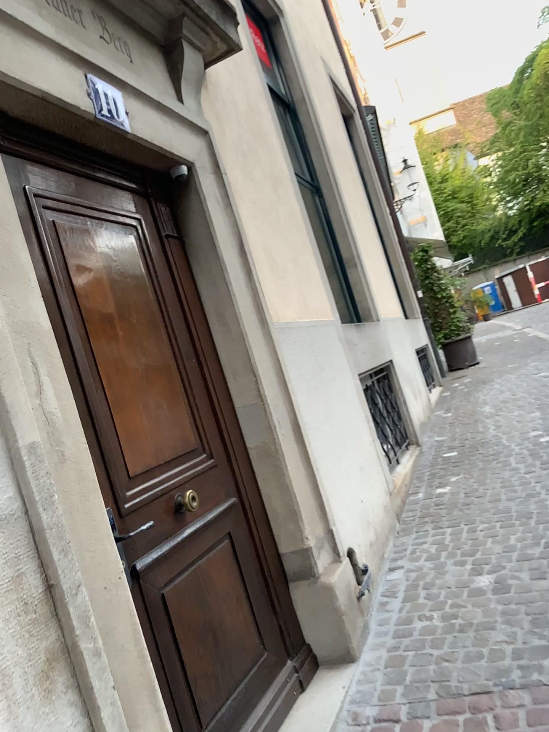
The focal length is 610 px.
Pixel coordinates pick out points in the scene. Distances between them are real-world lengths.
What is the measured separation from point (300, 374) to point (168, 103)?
1478 mm

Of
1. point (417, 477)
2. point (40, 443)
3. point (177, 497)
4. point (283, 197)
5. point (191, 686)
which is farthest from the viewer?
point (417, 477)

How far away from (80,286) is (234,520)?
44.4 inches

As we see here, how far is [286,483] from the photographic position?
2754 millimetres

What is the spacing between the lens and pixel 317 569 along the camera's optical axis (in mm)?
2740

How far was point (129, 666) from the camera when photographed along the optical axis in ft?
4.82

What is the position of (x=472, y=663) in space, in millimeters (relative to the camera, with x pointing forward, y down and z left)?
(2369, 1160, -761)

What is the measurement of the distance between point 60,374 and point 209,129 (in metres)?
1.85

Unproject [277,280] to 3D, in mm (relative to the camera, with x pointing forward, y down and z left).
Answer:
(3387, -464, -10)

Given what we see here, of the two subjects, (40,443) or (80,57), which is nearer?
(40,443)

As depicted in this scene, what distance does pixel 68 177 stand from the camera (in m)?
2.14

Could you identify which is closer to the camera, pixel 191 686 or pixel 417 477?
pixel 191 686

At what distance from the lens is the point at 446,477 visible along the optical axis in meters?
4.62

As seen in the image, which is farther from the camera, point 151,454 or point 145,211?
point 145,211

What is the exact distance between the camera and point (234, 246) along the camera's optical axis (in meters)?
2.89

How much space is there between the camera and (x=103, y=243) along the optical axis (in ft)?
7.37

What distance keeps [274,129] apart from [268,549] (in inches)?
117

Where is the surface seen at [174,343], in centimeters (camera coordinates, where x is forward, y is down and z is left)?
(250, -8, 41)

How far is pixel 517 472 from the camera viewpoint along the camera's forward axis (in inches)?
166

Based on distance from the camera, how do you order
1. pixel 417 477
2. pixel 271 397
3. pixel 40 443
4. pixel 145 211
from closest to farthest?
pixel 40 443
pixel 145 211
pixel 271 397
pixel 417 477

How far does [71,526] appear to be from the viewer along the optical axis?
1.42 metres

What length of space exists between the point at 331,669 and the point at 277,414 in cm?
111

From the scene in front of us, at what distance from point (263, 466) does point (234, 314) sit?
27.2 inches
